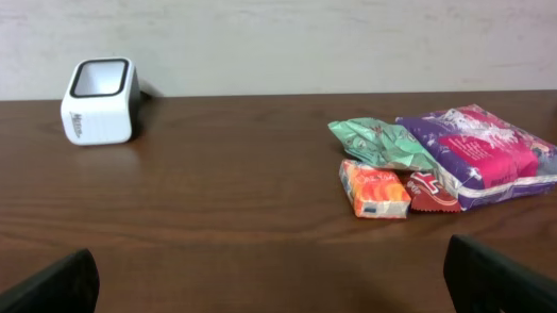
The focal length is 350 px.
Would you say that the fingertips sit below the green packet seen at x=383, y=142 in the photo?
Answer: Yes.
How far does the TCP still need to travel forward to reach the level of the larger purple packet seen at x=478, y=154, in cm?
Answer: 23.6 cm.
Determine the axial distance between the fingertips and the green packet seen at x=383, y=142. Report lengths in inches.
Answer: 10.5 in.
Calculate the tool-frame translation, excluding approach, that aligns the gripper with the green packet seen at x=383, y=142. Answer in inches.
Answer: 5.0 in to the right, then 3.0 in down.
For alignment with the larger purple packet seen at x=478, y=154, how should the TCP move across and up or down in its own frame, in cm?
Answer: 21.3 cm to the right, then 7.6 cm down.
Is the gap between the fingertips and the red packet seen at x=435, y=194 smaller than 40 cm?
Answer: Yes.
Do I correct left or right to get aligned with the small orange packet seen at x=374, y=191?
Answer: Right.
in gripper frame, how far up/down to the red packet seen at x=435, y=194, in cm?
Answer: 11.2 cm down.
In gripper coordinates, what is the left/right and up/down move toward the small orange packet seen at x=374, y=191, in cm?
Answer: 10.9 cm to the right, then 10.9 cm down.
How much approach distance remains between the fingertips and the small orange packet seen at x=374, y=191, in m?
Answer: 0.221 m.
